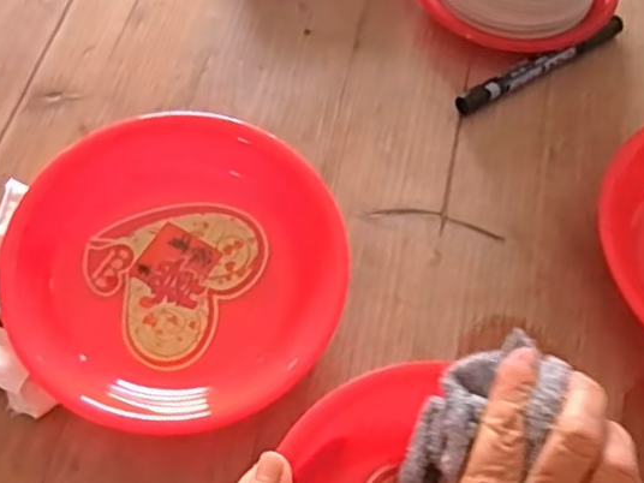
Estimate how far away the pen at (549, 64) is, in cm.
50.6
